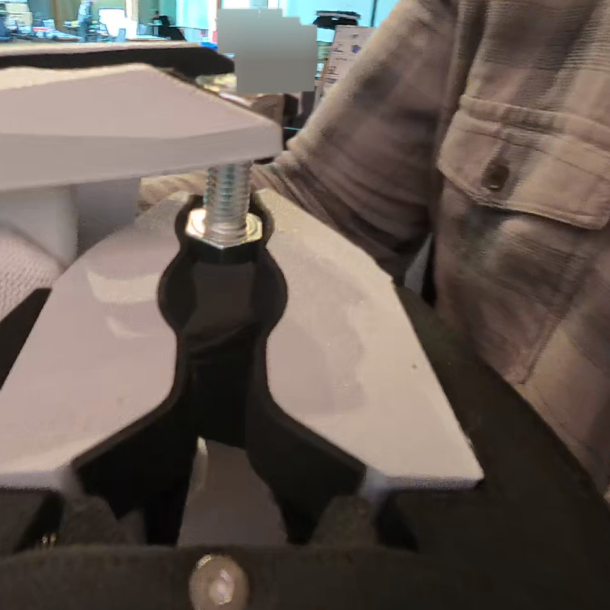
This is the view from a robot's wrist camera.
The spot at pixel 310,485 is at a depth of 73 millimeters.
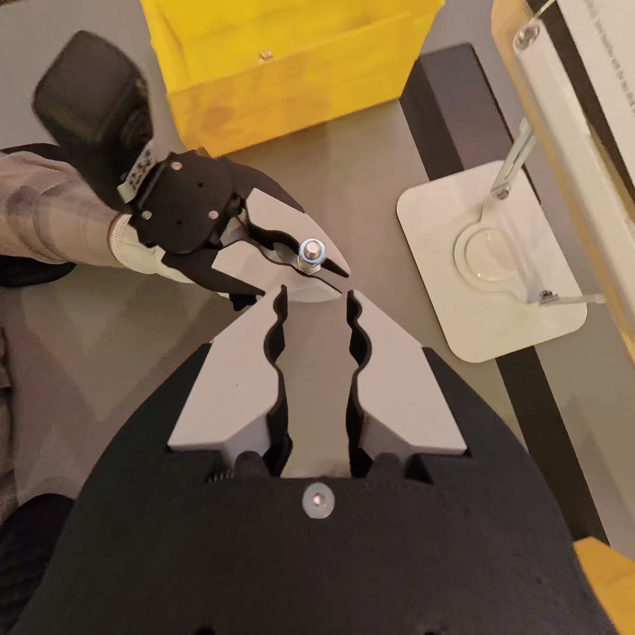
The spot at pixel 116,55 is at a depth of 105 millimeters.
